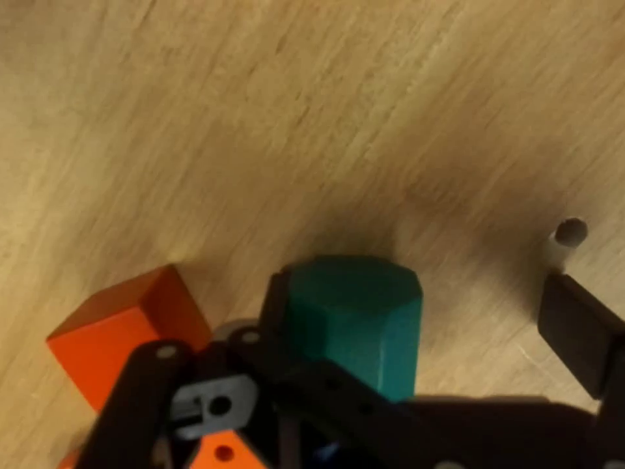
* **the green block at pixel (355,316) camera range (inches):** 5.0
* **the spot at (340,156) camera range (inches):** 5.7
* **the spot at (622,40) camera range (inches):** 5.1
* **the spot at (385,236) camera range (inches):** 6.0
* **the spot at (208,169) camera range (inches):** 5.8
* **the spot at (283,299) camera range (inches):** 5.4
